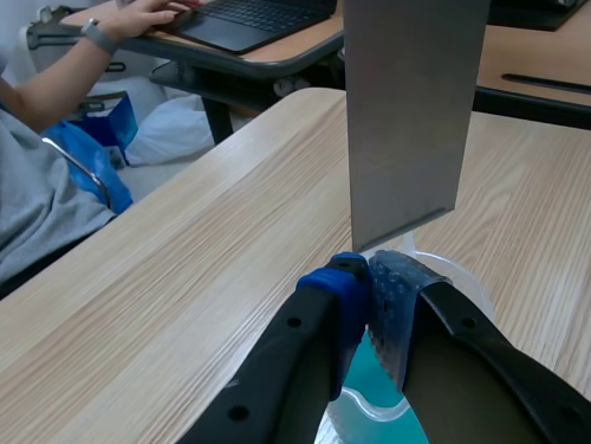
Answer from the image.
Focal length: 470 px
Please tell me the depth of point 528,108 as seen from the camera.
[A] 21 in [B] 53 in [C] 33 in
[A]
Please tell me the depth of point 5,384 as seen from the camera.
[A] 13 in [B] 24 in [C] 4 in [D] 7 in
[A]
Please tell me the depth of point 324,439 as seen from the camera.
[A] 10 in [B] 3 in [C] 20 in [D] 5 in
[A]
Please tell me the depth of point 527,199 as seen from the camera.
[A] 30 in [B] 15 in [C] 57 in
[B]
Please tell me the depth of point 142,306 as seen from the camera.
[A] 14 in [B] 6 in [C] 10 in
[A]
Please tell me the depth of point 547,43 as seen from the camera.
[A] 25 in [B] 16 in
[A]
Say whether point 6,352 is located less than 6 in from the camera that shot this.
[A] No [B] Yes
[A]
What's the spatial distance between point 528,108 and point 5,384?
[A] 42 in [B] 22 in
[B]
